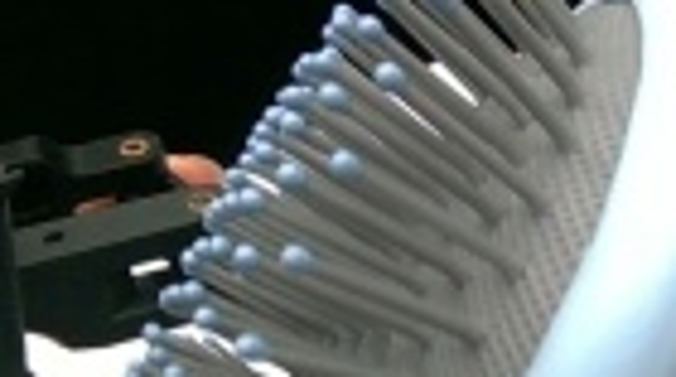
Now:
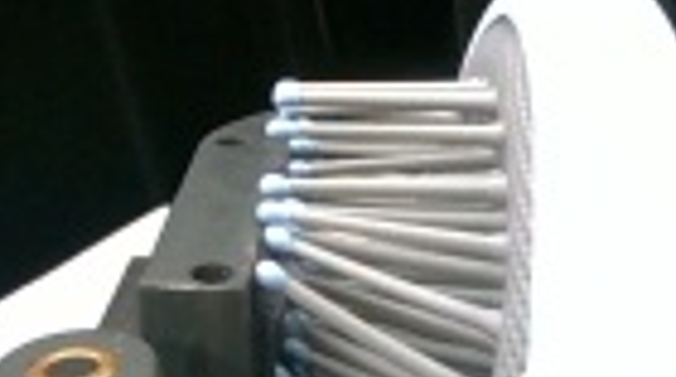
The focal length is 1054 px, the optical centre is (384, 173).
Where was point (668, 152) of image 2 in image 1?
moved
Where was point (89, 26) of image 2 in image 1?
out of view
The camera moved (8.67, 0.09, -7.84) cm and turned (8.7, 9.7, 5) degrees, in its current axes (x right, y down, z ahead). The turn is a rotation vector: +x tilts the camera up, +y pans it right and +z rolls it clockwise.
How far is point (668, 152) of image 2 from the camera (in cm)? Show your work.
Match in image 1: it moved, so can't triangulate
Depth by eye ≈ 8.0 cm
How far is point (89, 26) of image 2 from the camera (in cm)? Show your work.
Match in image 1: out of view, so can't triangulate
Depth by eye ≈ 149.2 cm
